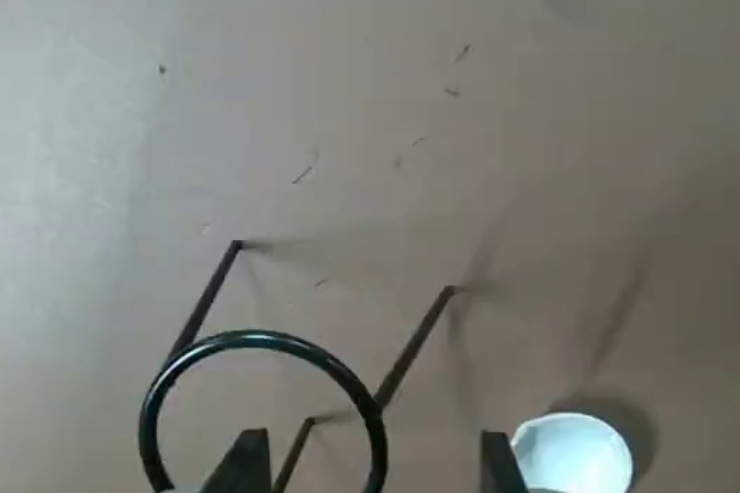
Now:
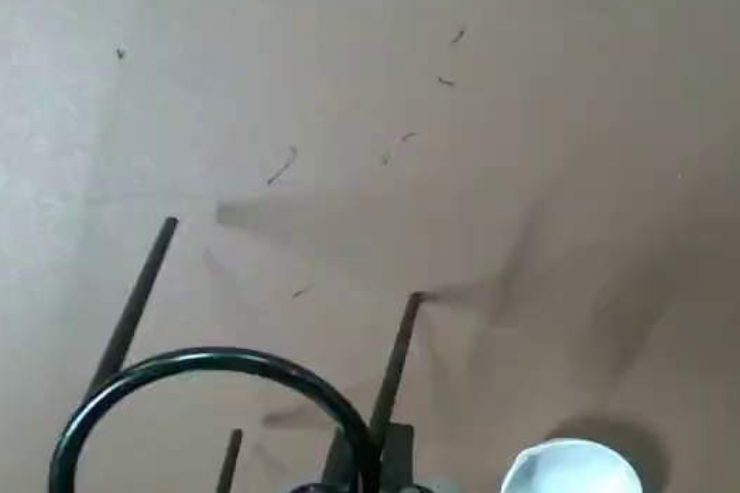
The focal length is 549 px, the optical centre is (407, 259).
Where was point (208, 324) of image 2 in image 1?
[239, 311]
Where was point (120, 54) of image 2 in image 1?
[162, 70]
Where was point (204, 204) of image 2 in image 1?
[235, 203]
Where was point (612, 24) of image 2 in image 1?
[598, 41]
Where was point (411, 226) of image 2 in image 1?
[422, 222]
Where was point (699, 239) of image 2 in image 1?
[679, 231]
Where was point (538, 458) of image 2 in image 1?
[538, 429]
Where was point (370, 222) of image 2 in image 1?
[385, 218]
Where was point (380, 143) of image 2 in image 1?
[393, 148]
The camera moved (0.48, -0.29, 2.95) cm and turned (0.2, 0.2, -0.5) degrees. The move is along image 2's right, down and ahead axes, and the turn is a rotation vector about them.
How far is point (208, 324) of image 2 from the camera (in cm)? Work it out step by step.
Match in image 1: (239, 311)
Lens distortion: small
Corrected for the turn = (239, 311) rotated by (-0.2, -0.2, 0.5) degrees = (236, 312)
Shift in x = 236 − 208 = 28 px
Pixels from centre = 236 − 407 = -171 px
Depth = (focal length × move right − pixels from centre × move ahead) / shift = (549 × 0.48 − (-171) × 2.95) / 28 = (263.52 − (-504.45)) / 28 = 767.97 / 28 = 27.4 cm
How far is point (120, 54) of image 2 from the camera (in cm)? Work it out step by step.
Match in image 1: (162, 70)
Lens distortion: small
Corrected for the turn = (162, 70) rotated by (-0.2, -0.2, 0.5) degrees = (162, 70)
Shift in x = 162 − 120 = 42 px
Pixels from centre = 162 − 407 = -245 px
Depth = (focal length × move right − pixels from centre × move ahead) / shift = (549 × 0.48 − (-245) × 2.95) / 42 = (263.52 − (-722.75)) / 42 = 986.27 / 42 = 23.5 cm
